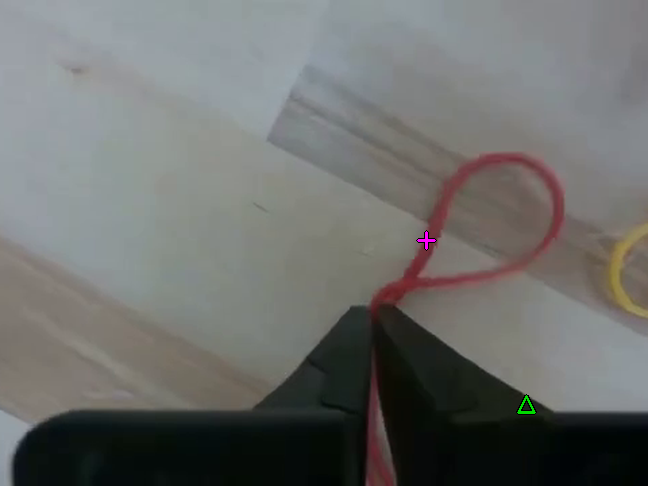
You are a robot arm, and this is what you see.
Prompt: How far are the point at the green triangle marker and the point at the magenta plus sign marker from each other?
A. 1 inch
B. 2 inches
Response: B

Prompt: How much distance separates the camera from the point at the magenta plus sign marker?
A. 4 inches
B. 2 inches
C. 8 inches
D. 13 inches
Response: A

